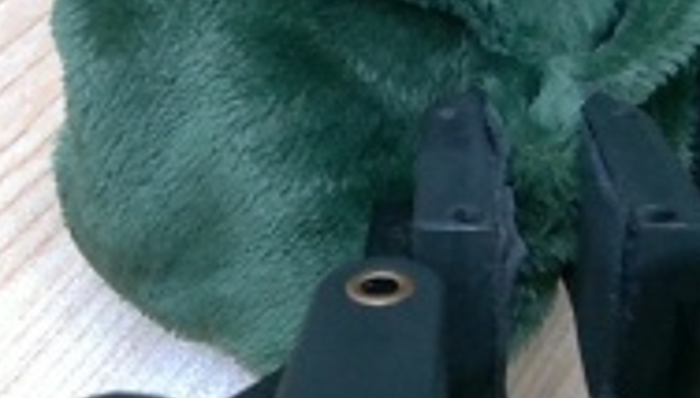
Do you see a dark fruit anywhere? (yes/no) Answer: No
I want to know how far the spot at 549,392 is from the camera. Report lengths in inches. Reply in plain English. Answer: 5.3 inches or so.
